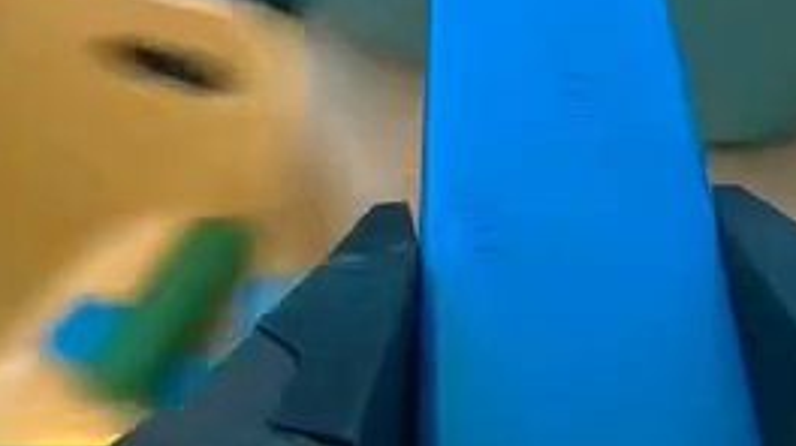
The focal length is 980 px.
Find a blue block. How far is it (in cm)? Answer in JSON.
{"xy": [589, 435], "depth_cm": 7.8}
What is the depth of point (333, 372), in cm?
6.8
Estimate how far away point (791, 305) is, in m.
0.077
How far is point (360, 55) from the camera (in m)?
0.415
